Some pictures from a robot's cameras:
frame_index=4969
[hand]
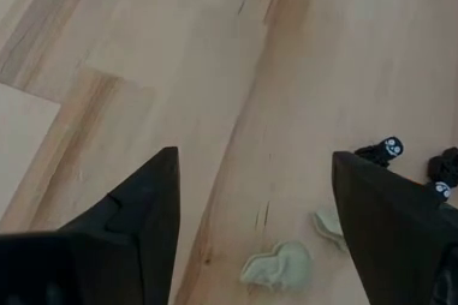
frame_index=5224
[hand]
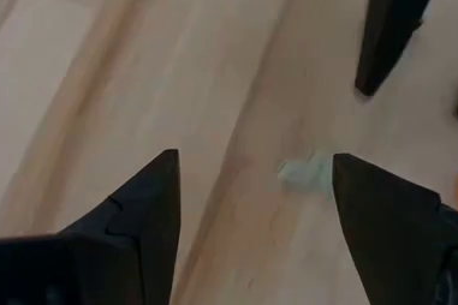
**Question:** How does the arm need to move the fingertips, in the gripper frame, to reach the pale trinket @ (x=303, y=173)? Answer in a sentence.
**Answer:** Seen from the gripper's frame, the fingertips reach the pale trinket @ (x=303, y=173) by moving 2.1 cm right, 4.7 cm down and 8.1 cm forward.

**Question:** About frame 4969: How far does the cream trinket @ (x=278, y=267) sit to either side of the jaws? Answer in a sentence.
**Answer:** Seen from the wrist camera, the cream trinket @ (x=278, y=267) is offset from the fingertips by 0.7 cm right.

